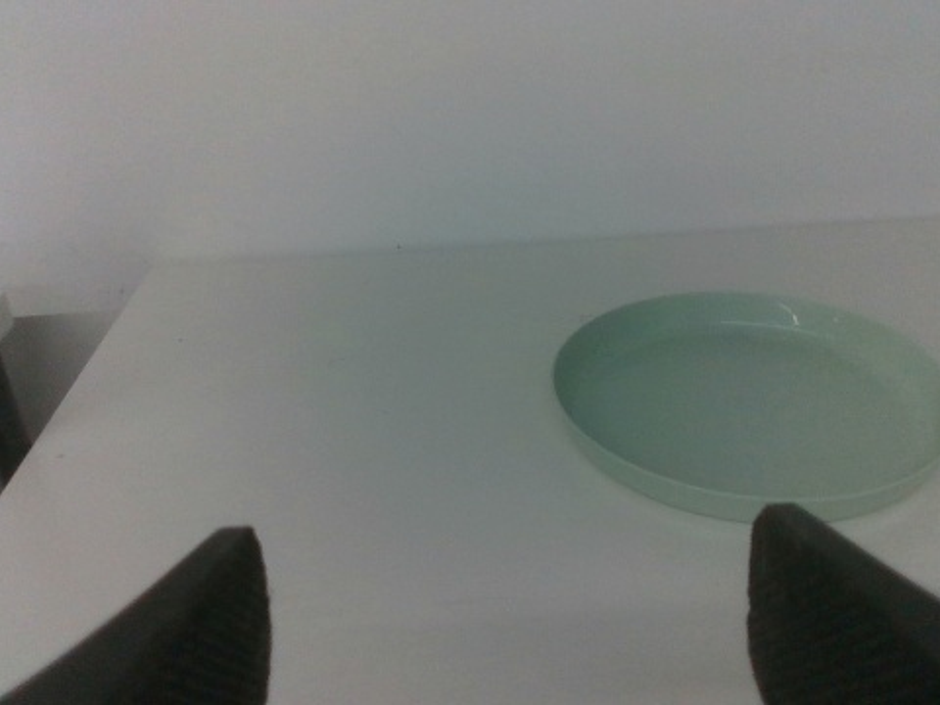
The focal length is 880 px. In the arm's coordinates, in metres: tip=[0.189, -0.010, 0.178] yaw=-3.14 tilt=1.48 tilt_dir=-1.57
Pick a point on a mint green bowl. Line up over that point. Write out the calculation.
Mint green bowl: pixel (749, 400)
Where the gripper would land: below the image
Offset right in the image ≈ 0.123 m
Offset up in the image ≈ 0.284 m
Image right, in the arm's axes = (cos(yaw), sin(yaw)) = (cos(-3.14), sin(-3.14)) = (-1.000, -0.002)
Image up, in the arm's axes = (-sin(yaw), cos(yaw)) = (0.002, -1.000)
Move = offset right * image right + offset up * image up = 0.123 * (-1.000, -0.002) + 0.284 * (0.002, -1.000) = (-0.122, -0.284) m
Goal = tip + move = (0.189, -0.010) + (-0.122, -0.284) = (0.067, -0.294) m
Distance to move = sqrt((-0.122)^2 + (-0.284)^2) = 0.309 m
Lined up already (within 0.02 m)? 0.309 >= 0.02, so no
